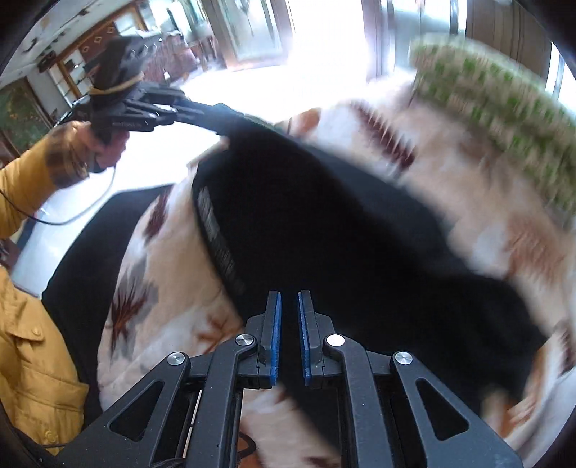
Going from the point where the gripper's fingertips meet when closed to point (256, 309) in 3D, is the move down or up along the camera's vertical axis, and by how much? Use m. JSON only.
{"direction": "down", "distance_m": 0.031}

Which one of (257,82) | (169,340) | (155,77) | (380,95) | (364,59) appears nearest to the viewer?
(169,340)

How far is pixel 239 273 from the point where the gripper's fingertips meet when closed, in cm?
10.6

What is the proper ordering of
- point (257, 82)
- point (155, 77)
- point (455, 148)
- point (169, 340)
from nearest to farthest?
point (169, 340), point (455, 148), point (257, 82), point (155, 77)

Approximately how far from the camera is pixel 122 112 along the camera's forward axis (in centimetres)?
14.3

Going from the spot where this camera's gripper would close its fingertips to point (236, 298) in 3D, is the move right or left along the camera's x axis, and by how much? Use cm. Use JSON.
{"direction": "left", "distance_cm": 5.2}

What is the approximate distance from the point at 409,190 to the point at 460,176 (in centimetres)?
9.9

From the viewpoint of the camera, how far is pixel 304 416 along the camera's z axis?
0.156 meters

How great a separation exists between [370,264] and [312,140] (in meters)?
0.206

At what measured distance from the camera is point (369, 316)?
18.2 cm

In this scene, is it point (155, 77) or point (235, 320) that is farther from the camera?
point (155, 77)

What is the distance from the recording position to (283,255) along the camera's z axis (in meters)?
0.223

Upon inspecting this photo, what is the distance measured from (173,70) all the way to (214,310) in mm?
3446

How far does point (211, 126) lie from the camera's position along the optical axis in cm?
21.6

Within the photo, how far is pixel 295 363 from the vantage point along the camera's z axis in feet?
0.589

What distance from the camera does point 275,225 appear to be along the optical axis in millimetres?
235

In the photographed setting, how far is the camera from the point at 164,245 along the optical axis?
0.266 meters

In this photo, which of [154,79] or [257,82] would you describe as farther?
[154,79]

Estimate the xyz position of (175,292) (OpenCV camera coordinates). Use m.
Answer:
(-0.130, 0.062, 0.231)

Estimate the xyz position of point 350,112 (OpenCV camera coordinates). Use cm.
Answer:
(11.1, -21.9, 32.5)

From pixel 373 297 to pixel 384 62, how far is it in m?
1.437

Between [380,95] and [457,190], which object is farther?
[380,95]

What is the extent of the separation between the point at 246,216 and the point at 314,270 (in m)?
0.099

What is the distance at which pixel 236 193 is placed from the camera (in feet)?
0.850

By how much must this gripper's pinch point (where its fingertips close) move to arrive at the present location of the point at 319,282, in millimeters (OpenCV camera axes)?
(30, 4, 77)

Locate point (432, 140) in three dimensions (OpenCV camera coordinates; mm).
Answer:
(229, -155, 263)

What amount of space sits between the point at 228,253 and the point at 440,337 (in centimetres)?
23.4
